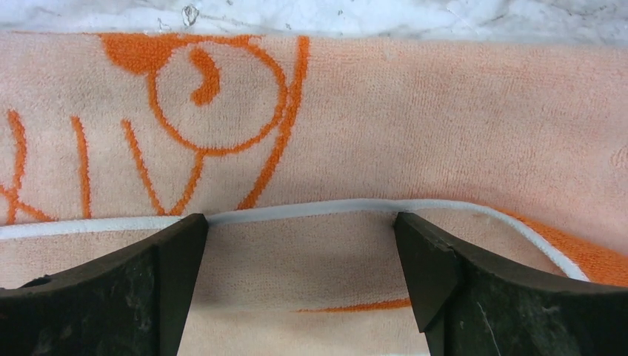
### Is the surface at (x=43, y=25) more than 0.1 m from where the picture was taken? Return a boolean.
true

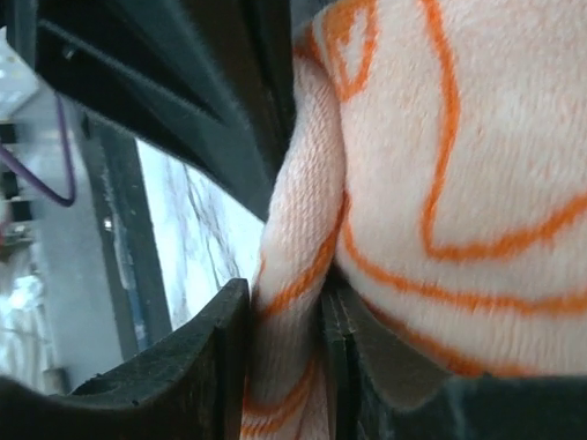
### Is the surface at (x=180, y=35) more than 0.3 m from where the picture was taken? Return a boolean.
false

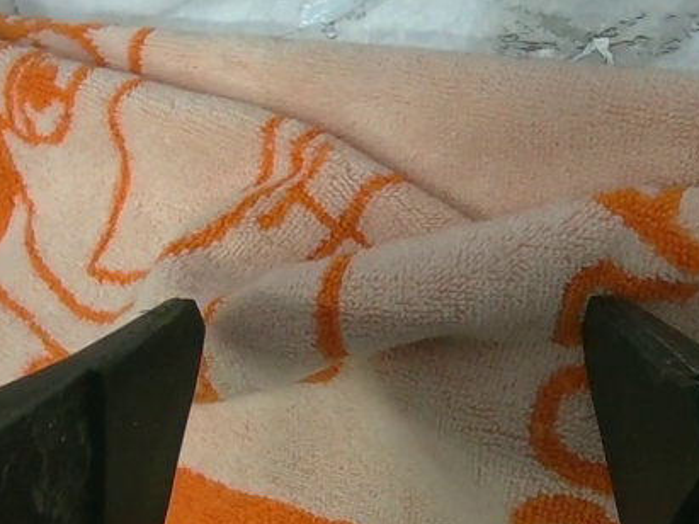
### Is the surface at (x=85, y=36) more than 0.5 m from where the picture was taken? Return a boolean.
false

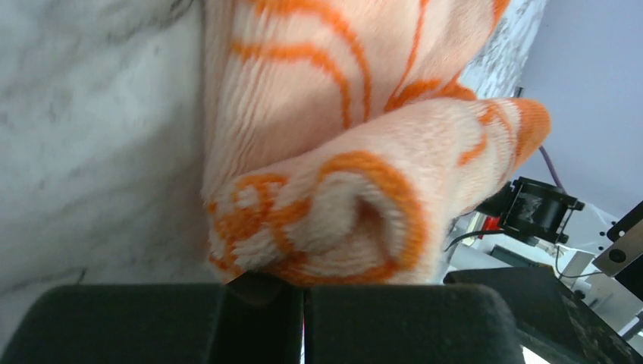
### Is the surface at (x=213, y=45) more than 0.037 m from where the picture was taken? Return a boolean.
true

